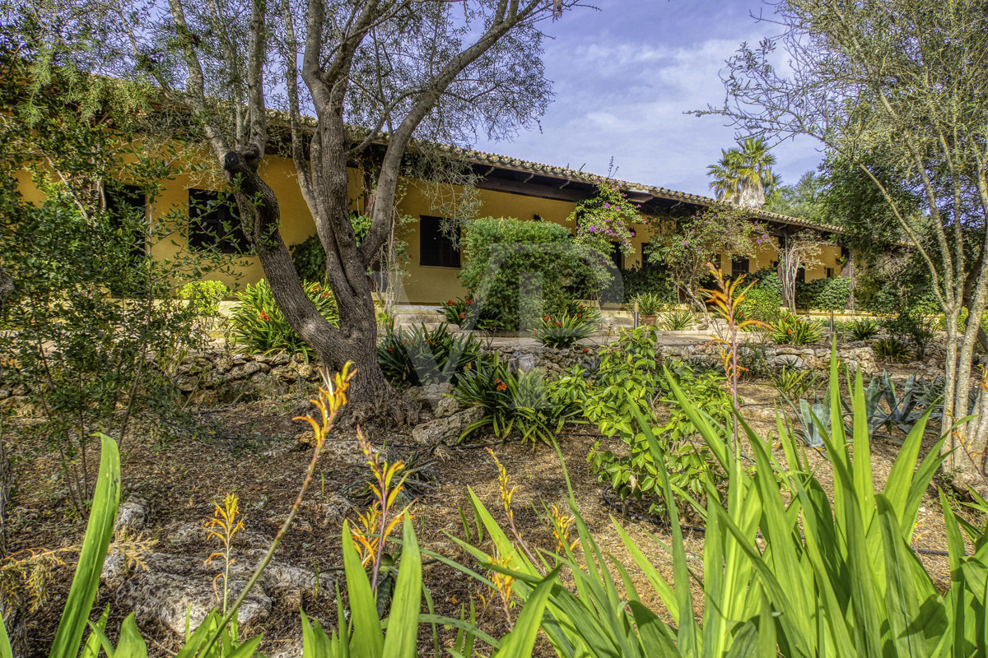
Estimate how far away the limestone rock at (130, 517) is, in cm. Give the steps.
Endpoints: (116, 515), (145, 515)
Actual span ≈ 14.2 cm
Span in the image = 145 − 116 = 29 px
Focal length ≈ 500 px
Distance from the camera = focal length × actual span ÷ span in the image = 500 × 14.2 ÷ 29 = 244.8 cm
